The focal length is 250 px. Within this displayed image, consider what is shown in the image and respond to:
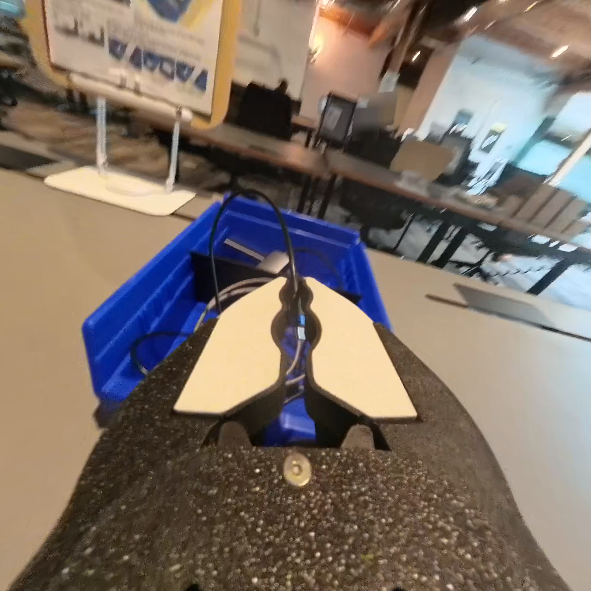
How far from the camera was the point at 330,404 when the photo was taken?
68mm

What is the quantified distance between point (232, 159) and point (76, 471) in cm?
206.1

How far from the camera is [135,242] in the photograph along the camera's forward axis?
15.27 inches

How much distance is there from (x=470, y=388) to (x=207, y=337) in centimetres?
41.9

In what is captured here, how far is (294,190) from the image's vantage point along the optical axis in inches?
122.17

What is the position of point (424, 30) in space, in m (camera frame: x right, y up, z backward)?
(2.408, 4.951, -4.635)

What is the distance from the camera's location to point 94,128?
3319mm

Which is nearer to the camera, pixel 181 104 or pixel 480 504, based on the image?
pixel 480 504

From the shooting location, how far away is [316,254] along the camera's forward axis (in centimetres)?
39.8

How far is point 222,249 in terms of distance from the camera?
1.245 ft

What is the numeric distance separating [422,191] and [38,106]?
500.4 centimetres

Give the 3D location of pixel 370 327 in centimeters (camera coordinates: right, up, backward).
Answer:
(2.7, -1.2, -9.0)

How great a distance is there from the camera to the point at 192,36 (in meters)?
0.42

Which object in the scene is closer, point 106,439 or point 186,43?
point 106,439

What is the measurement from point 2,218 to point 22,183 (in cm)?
13.0

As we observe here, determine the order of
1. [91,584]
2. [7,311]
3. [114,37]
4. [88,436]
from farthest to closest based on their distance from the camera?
1. [114,37]
2. [7,311]
3. [88,436]
4. [91,584]

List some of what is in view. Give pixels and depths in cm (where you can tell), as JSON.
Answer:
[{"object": "grey hub-like block", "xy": [275, 265]}, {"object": "blue bin", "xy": [153, 307], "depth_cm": 21.5}, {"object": "black USB cable", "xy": [281, 224]}]

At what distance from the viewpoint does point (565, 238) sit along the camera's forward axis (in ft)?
5.95
